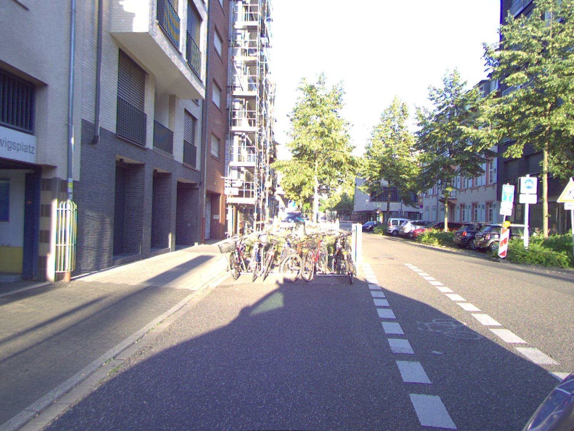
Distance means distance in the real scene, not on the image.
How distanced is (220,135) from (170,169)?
25.8 feet

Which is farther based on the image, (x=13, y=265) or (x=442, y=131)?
(x=442, y=131)

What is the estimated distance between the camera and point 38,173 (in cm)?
708

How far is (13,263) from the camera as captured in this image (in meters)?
7.37

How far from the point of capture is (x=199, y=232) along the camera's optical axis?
16.8 m

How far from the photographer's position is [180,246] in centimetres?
1548

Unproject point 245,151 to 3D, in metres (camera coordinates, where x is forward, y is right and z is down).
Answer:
(21.28, -2.48, -3.71)

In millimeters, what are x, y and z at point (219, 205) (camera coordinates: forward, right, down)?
(21003, -4035, -561)

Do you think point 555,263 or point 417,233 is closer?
point 555,263

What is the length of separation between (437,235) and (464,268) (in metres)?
14.0

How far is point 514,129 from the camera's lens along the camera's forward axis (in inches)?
625

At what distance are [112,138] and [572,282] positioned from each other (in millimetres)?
11610

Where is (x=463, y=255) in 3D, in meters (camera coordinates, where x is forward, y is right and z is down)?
(14.93, 7.32, 1.60)

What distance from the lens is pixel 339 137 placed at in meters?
13.1

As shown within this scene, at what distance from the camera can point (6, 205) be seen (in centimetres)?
739

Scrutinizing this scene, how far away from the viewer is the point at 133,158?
402 inches

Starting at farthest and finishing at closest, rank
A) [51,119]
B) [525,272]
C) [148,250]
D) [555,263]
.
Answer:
1. [555,263]
2. [148,250]
3. [525,272]
4. [51,119]

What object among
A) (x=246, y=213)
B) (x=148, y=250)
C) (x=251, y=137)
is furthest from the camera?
(x=246, y=213)

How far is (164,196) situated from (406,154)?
3101cm

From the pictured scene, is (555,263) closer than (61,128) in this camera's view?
No

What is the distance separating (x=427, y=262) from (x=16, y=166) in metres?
11.5

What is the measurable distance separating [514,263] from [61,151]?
14.0 m

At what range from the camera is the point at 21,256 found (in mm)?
7369
